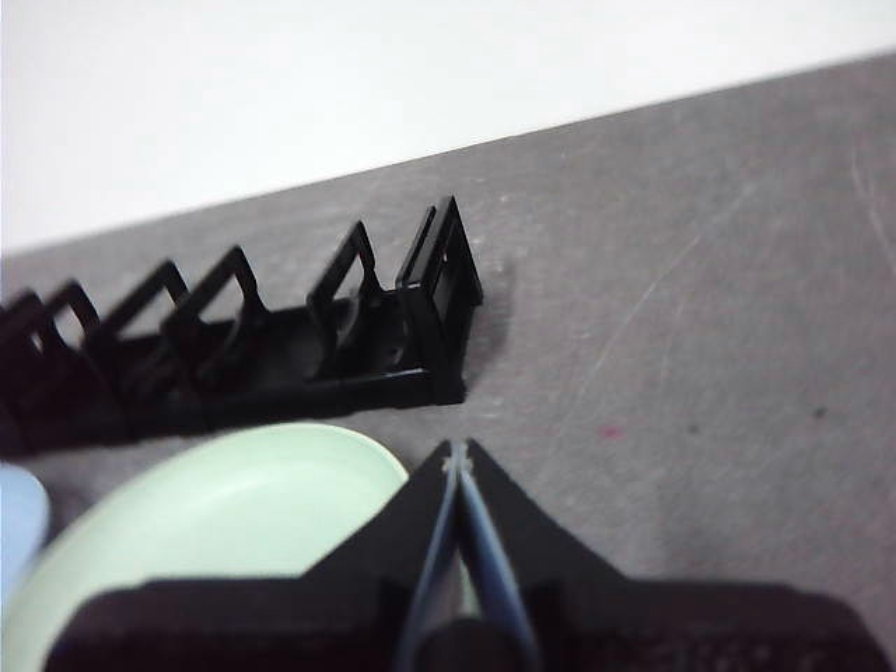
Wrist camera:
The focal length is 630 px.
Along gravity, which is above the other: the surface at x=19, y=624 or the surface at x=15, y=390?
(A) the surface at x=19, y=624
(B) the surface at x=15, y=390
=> (B) the surface at x=15, y=390
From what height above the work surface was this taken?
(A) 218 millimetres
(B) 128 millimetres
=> (A) 218 millimetres
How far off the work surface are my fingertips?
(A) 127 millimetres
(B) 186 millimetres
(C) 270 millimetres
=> (A) 127 millimetres
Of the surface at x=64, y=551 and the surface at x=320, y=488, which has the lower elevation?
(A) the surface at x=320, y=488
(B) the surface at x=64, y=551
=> (A) the surface at x=320, y=488
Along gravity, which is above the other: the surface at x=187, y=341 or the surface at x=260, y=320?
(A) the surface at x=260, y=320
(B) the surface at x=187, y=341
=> (B) the surface at x=187, y=341
